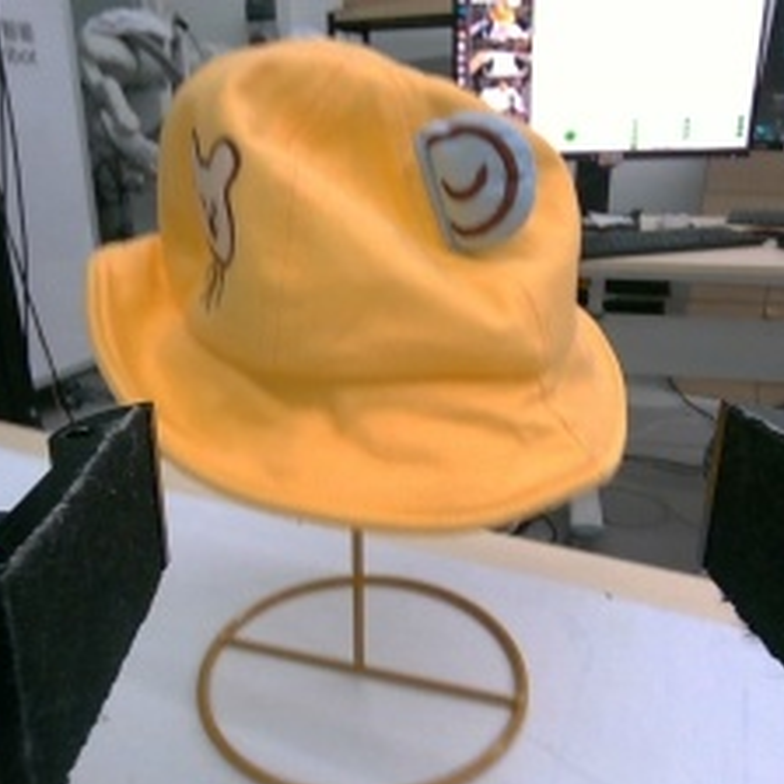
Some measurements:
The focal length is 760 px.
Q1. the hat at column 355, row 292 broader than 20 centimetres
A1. no

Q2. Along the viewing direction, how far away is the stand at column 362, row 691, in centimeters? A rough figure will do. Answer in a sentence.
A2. The image puts the stand at column 362, row 691 at a depth of 36 centimetres.

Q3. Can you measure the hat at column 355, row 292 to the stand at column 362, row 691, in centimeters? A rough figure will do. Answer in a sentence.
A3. The segment joining the hat at column 355, row 292 and the stand at column 362, row 691 has a length of 22 centimetres.

